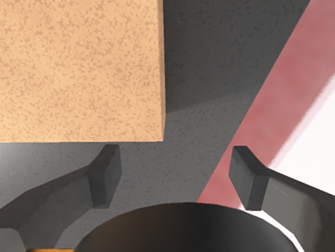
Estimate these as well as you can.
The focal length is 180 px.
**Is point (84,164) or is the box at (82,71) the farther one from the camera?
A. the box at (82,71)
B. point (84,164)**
B.

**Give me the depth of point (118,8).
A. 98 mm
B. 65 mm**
A.

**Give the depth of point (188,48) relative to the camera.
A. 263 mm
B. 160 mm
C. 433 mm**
B.

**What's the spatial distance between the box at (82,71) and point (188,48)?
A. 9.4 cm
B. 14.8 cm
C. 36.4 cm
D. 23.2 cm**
A.

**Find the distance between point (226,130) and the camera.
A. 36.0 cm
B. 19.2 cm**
B.

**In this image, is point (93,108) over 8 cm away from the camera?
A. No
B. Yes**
B.

